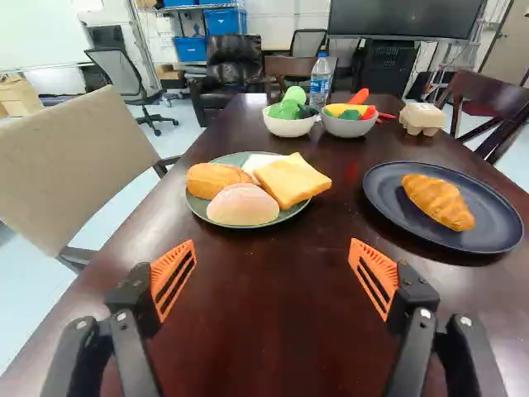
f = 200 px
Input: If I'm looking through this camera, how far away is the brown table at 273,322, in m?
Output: The brown table at 273,322 sits about 0.22 m away.
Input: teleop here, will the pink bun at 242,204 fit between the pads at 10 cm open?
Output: Yep
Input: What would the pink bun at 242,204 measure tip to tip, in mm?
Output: I'd guess 108 mm.
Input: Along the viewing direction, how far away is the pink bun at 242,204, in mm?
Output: Approximately 289 mm.
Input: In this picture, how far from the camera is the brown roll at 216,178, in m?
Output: Estimated at 0.35 m.
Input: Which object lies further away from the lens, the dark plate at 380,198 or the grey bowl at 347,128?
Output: The grey bowl lies farther out.
